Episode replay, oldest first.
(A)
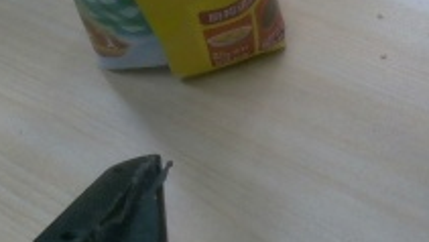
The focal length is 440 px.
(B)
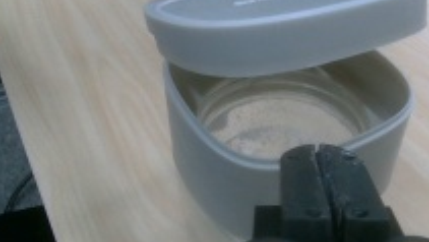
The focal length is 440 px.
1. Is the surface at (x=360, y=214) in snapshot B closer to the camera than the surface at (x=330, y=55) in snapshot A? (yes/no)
Yes.
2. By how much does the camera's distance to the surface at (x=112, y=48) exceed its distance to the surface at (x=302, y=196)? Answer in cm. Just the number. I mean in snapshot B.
26.7
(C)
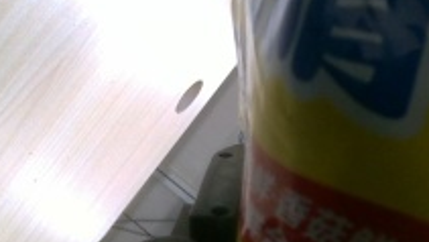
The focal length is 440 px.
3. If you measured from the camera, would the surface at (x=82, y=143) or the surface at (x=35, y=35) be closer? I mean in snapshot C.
surface at (x=35, y=35)
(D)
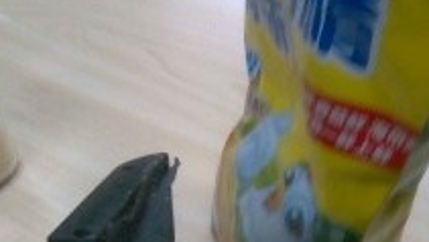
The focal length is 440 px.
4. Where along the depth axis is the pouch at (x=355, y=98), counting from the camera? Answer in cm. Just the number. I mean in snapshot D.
9.3
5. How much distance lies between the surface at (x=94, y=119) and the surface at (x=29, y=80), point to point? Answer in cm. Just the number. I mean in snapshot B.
6.5
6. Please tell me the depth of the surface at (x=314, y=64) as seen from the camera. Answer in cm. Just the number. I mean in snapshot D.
9.8
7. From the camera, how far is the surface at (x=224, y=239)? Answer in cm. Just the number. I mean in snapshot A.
14.8
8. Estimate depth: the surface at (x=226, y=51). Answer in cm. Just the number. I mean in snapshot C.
56.7
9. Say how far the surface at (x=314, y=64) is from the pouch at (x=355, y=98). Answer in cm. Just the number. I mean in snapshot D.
1.2
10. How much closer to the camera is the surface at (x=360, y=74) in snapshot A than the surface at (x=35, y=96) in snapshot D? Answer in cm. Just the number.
15.3
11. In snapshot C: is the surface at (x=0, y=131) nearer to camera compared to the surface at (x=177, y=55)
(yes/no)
Yes.
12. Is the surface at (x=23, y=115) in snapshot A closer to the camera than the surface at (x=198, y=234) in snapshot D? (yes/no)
Yes.
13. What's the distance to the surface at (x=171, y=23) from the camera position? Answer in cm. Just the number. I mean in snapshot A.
14.6
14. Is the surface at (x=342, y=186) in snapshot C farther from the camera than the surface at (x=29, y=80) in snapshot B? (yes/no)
No.
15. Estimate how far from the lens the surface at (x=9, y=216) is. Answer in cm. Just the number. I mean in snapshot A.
16.5
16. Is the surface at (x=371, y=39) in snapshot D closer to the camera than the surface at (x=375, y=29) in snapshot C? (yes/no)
No.
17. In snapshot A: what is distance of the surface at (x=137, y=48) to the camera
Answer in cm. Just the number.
16.3
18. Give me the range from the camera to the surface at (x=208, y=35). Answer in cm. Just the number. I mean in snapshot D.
38.2
